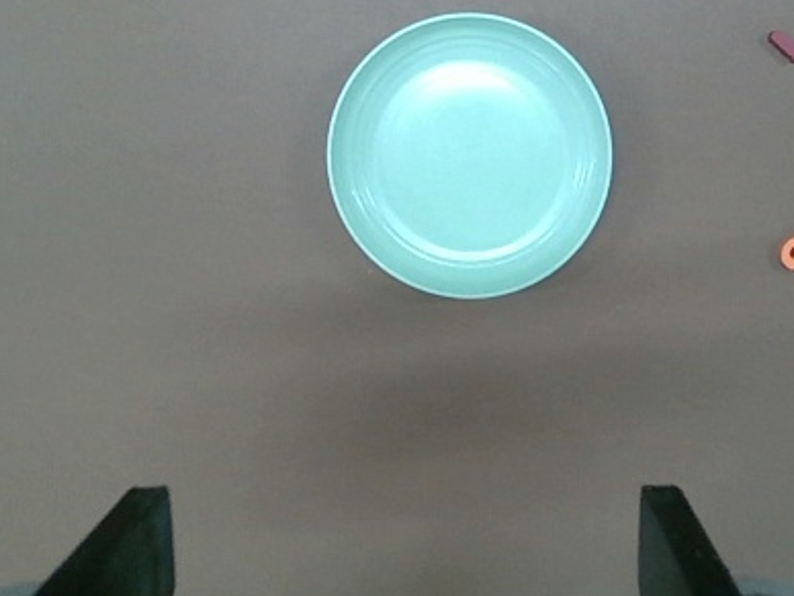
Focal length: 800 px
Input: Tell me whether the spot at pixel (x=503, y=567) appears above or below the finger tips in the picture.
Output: In the picture, the spot at pixel (x=503, y=567) is below the finger tips.
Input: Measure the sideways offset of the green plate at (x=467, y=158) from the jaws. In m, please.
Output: Roughly 0.016 m to the right for the green plate at (x=467, y=158).
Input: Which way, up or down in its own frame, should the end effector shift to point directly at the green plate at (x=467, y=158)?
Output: For pointing at the green plate at (x=467, y=158), the required vertical shift in the gripper frame is up.
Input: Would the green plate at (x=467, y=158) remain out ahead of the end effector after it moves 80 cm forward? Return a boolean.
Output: False
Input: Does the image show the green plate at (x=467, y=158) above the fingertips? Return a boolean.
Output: True.
